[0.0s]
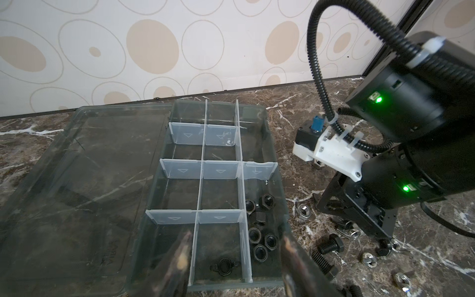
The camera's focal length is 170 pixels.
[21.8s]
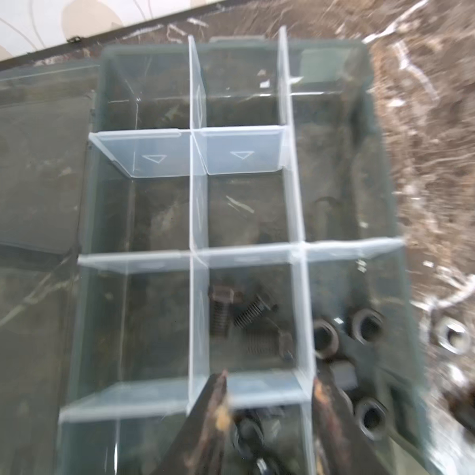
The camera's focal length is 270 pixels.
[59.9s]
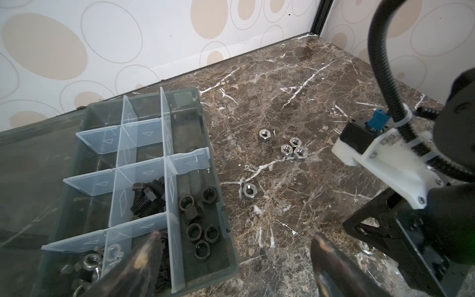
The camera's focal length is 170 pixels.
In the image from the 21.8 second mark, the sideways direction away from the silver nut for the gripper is left.
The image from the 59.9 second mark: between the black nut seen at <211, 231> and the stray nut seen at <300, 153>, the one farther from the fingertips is the stray nut.
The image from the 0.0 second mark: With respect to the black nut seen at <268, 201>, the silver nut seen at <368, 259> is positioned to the right in the frame.
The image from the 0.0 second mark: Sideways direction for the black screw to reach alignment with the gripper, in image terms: left.
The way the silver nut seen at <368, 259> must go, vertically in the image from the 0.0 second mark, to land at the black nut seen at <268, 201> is up.
